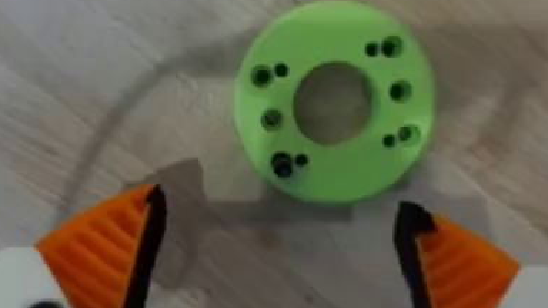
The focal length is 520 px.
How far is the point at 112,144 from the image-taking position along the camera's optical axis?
247mm

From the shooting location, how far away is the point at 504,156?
25.1cm

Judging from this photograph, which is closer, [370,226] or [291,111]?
[291,111]

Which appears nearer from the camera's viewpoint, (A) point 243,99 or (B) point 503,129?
(A) point 243,99

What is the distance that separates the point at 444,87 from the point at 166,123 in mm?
131

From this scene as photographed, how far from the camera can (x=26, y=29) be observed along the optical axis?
24.0cm

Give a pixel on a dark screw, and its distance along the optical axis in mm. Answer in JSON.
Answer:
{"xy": [283, 166], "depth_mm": 228}

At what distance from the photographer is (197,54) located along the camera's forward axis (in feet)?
0.797

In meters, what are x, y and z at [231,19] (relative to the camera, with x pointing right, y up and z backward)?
(-0.019, 0.061, -0.241)

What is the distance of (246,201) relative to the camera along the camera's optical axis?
0.825 ft

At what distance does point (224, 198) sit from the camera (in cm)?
25.1

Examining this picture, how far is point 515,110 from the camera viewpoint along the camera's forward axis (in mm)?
248

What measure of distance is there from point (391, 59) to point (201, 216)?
114 millimetres

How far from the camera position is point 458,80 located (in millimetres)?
246

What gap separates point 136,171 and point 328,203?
3.64 inches

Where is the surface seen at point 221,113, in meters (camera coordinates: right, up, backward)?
(-0.024, 0.019, -0.246)

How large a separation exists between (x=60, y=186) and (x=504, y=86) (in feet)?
0.706
